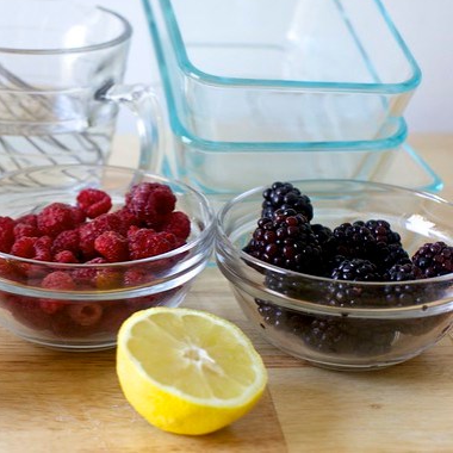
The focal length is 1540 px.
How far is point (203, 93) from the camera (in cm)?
80.6
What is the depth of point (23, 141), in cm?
85.6
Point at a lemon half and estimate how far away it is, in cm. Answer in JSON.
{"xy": [187, 370], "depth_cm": 67.3}
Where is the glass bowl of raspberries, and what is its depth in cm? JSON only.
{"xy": [76, 248], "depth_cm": 73.7}
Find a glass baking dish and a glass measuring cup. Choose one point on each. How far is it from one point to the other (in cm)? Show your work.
Glass baking dish: at (272, 154), depth ≈ 83.1 cm
Glass measuring cup: at (33, 84), depth ≈ 85.9 cm
Gap across the image ≈ 13.5 cm
Depth gap = 85.9 − 83.1 = 2.8 cm
Total distance = √(gap across the image² + depth gap²) = √(13.5² + 2.8²) = 13.8 cm
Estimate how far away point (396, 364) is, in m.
0.73
